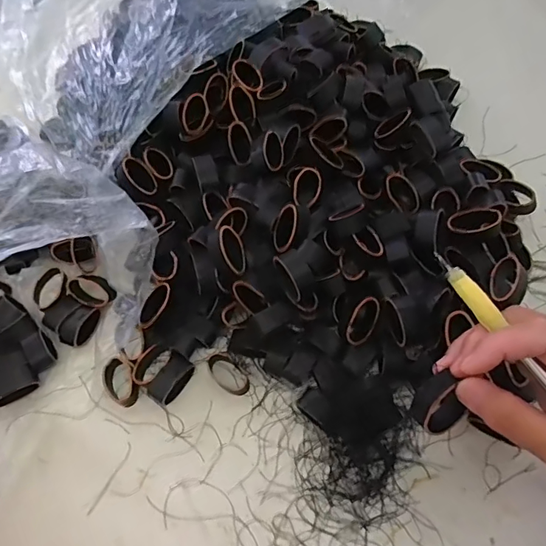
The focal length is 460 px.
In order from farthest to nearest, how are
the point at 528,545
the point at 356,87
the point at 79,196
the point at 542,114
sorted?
the point at 542,114 > the point at 356,87 > the point at 79,196 > the point at 528,545

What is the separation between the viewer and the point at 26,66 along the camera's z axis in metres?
0.508

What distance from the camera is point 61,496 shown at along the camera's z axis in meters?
0.352

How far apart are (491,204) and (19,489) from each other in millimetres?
440

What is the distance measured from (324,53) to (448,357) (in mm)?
313

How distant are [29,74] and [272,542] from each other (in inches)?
20.41

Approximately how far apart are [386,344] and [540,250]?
17.6cm

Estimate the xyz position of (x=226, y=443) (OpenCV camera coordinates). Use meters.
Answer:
(-0.037, 0.134, 0.364)

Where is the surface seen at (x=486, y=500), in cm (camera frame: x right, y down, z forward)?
(15.3, 16.3, 33.1)

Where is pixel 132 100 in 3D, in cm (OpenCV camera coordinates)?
(-13.4, -16.4, 43.9)

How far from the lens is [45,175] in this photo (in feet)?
1.242

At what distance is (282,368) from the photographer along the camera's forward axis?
0.366 m

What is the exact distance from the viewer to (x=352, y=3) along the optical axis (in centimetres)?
57.9

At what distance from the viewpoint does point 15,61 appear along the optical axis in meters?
0.526

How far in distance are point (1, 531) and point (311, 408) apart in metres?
0.249

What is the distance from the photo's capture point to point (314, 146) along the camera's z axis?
1.379 feet

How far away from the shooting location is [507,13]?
1.736 feet

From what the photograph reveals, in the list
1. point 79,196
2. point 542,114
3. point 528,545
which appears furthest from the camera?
point 542,114

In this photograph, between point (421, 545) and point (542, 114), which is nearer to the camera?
point (421, 545)

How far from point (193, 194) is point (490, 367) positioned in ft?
0.936

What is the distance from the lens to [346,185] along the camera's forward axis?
0.414 meters

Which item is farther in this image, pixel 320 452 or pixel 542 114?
pixel 542 114

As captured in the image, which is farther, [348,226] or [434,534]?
[348,226]
